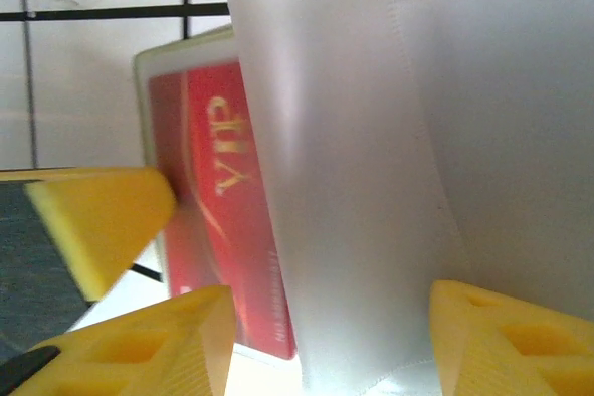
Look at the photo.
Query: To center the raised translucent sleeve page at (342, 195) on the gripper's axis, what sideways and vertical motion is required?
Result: right by 0.1 inches and up by 0.8 inches
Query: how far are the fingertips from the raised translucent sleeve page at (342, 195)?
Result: approx. 1.0 inches
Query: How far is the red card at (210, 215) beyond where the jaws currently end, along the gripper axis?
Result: approx. 1.5 inches
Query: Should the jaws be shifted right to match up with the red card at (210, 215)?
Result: no
